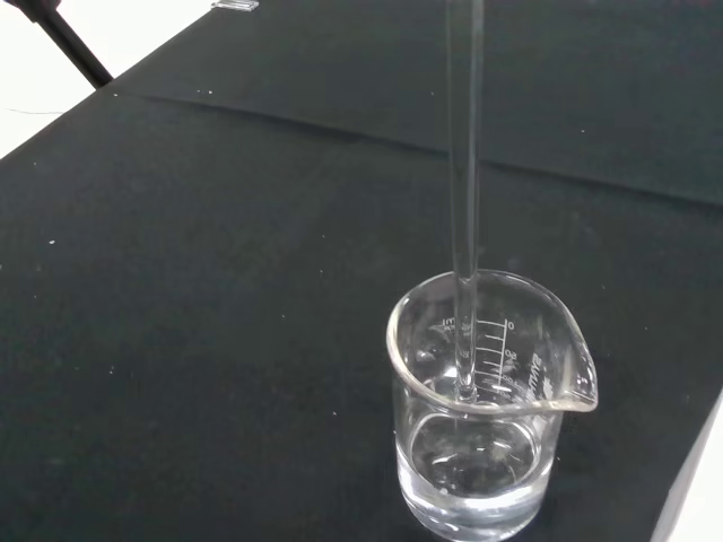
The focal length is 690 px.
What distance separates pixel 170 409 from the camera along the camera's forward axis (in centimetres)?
34.0

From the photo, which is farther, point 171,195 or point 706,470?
point 171,195

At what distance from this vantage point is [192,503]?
0.30m

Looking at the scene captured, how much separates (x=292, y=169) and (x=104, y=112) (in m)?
0.18

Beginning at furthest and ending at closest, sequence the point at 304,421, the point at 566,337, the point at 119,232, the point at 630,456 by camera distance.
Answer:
1. the point at 119,232
2. the point at 304,421
3. the point at 630,456
4. the point at 566,337

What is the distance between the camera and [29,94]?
171.8 centimetres

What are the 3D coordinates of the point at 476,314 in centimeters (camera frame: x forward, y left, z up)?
(27.7, -4.5, -1.7)

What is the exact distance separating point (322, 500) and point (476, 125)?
30.4 centimetres

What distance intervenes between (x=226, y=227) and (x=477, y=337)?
0.21 m

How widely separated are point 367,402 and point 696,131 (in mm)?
313

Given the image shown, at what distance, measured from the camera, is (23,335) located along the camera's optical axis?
0.38 meters

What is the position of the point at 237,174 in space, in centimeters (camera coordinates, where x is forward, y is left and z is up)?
(47.9, 8.8, 6.8)

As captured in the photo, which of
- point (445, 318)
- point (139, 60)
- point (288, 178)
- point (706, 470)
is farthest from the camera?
point (139, 60)

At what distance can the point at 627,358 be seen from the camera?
1.129ft

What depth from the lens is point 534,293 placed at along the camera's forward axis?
0.849 ft

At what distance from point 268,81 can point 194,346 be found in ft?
0.93

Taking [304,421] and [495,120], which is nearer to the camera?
[304,421]

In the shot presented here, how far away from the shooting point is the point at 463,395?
11.90 inches

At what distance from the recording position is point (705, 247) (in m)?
0.40

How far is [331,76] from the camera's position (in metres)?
0.57

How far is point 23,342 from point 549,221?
30.9 centimetres

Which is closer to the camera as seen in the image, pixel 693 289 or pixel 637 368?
pixel 637 368

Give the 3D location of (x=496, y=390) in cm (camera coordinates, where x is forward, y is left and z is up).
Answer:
(29.8, -5.7, -5.1)
